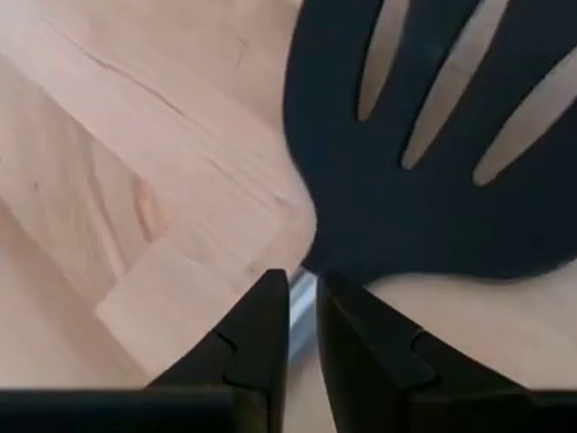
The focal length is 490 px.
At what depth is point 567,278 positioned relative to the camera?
144 mm

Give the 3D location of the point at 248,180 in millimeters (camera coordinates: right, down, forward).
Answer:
(-15, -13, 176)

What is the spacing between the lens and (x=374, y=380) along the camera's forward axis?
70mm

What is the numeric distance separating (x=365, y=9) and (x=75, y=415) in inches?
5.70

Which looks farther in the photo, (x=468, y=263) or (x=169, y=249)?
(x=169, y=249)

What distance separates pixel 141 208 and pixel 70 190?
0.035 meters

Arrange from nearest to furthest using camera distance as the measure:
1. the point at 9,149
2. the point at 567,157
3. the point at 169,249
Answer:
1. the point at 567,157
2. the point at 169,249
3. the point at 9,149

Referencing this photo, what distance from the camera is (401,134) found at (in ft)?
0.490

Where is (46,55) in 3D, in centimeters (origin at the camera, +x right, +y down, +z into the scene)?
(-11.3, -7.5, 22.1)

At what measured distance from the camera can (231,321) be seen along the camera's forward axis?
0.078 meters

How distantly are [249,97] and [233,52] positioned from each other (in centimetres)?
2.4

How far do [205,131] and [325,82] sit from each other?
0.174 ft

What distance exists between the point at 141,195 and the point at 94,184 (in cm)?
2.3

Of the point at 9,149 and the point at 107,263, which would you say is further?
the point at 9,149

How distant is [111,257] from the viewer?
0.180 meters

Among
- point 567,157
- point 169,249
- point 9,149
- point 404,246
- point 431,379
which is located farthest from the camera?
point 9,149

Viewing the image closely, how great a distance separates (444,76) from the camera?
16.7cm

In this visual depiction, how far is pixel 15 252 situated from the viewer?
191 mm

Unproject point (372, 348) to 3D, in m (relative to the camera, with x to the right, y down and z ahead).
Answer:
(0.012, 0.019, 0.071)

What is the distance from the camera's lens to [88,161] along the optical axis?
0.643ft

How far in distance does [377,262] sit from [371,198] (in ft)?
0.064

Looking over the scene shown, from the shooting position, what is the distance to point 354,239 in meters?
0.154
